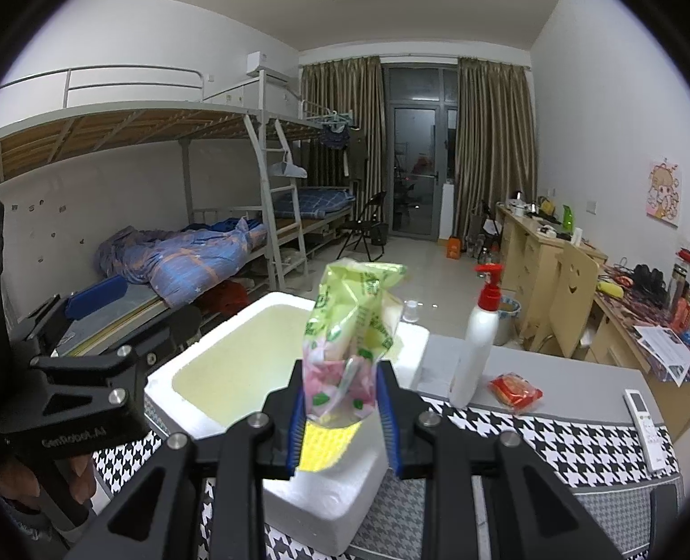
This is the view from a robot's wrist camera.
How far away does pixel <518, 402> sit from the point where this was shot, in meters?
About 0.302 meters.
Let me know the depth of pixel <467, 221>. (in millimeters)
About 3359 millimeters.
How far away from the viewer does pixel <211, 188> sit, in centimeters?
About 252.8 centimeters.
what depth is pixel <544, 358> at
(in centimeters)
About 40.3 centimeters.
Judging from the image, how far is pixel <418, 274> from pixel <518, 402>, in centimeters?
About 247.8 centimeters.
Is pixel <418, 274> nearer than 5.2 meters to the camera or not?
Yes.
